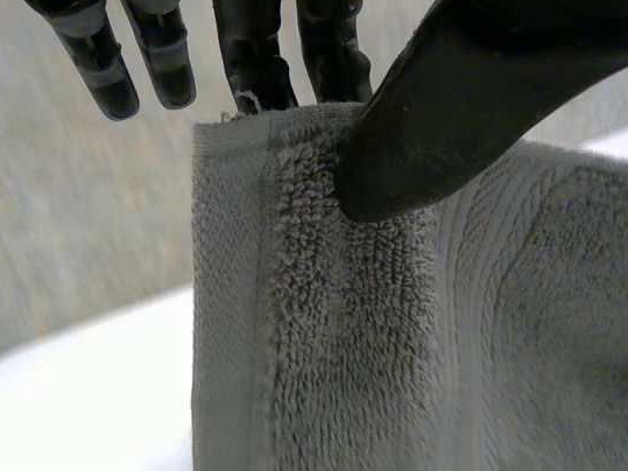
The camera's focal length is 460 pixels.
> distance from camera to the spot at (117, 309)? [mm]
Roughly 637 millimeters.
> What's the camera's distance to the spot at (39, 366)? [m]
Roughly 0.536 meters.
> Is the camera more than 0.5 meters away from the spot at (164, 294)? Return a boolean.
True
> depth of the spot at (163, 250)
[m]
Roughly 0.644 meters.
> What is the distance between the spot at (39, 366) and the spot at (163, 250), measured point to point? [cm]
Roughly 20.7 centimeters.
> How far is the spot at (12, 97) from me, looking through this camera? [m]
Roughly 0.544 meters.
